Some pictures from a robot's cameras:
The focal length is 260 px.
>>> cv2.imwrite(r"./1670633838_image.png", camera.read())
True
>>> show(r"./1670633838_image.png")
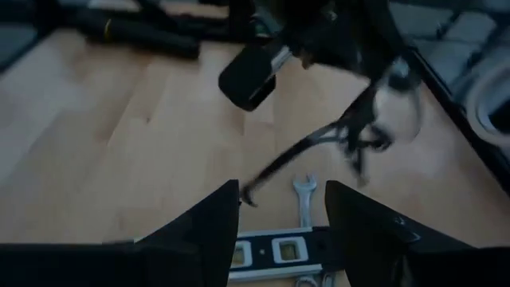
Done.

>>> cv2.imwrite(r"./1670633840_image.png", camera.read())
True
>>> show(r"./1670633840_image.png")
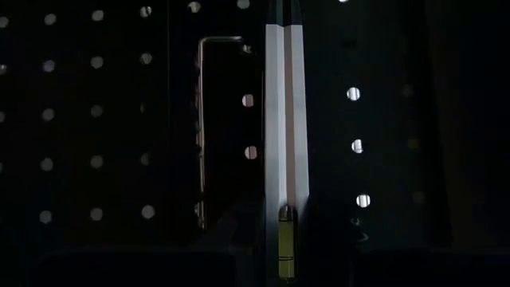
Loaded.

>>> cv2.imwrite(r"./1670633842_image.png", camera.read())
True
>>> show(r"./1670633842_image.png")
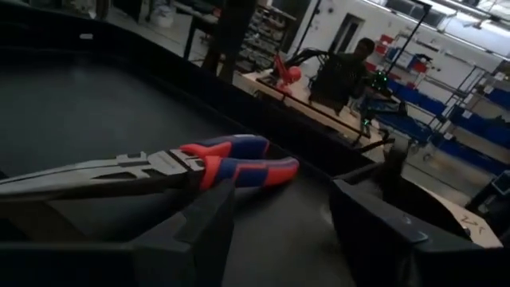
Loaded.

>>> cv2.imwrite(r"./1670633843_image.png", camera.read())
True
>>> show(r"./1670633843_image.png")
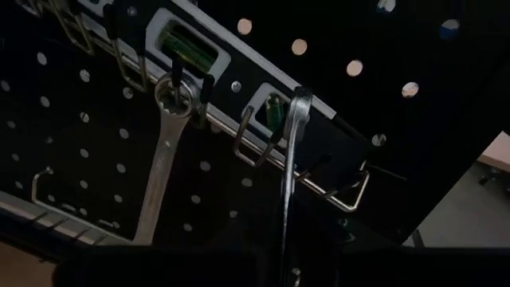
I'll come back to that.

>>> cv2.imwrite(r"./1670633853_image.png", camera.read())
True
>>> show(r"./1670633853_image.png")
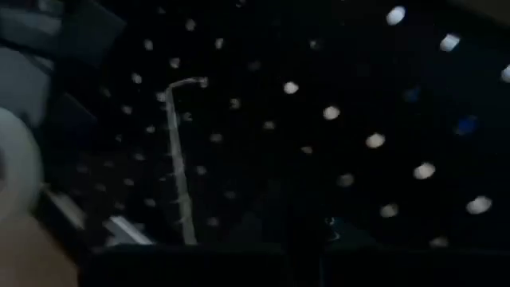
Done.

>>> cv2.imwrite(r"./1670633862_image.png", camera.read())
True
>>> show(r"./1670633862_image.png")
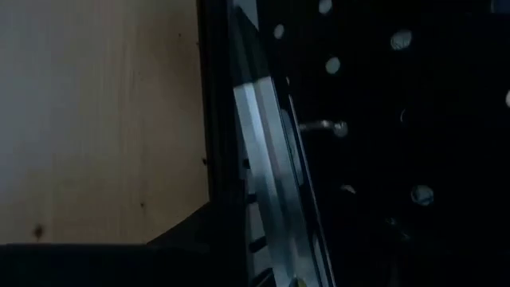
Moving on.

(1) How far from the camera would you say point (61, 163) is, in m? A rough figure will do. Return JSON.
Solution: {"value_m": 0.13}
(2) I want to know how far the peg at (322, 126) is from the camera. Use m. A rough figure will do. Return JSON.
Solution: {"value_m": 0.14}
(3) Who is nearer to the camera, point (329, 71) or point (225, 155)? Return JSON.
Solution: {"value": "point (329, 71)"}
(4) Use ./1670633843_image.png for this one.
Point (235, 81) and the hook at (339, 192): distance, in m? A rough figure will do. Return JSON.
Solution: {"value_m": 0.10}
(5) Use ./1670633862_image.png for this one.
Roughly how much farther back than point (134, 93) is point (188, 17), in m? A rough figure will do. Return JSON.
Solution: {"value_m": 0.03}
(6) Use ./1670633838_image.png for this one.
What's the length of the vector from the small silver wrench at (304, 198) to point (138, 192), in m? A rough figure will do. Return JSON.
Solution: {"value_m": 0.18}
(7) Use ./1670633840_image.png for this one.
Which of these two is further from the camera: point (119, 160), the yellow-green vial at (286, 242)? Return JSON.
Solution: {"value": "point (119, 160)"}
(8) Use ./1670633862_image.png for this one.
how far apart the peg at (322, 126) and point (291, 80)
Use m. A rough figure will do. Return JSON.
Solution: {"value_m": 0.03}
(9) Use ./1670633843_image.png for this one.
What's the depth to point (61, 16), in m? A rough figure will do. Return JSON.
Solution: {"value_m": 0.16}
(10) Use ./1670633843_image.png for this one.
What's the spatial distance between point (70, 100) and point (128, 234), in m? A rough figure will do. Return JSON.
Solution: {"value_m": 0.13}
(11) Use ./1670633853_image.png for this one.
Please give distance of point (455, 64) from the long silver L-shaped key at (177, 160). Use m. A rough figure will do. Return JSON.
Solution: {"value_m": 0.20}
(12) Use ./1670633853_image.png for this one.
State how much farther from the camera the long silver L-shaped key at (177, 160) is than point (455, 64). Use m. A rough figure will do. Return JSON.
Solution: {"value_m": 0.09}
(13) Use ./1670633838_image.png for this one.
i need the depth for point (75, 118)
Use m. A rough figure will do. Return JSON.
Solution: {"value_m": 0.35}
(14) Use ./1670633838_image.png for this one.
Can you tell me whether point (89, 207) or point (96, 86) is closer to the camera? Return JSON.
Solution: {"value": "point (89, 207)"}
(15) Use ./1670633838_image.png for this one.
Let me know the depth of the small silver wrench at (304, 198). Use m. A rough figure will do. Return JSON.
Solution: {"value_m": 0.30}
